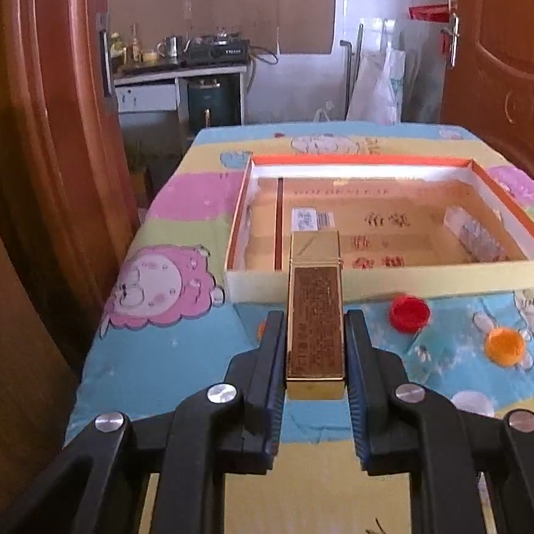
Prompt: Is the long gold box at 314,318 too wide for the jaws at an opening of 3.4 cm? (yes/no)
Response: No.

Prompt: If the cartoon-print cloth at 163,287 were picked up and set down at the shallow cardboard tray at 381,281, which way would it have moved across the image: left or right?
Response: right

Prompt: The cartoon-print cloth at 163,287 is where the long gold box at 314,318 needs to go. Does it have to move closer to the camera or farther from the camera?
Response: farther

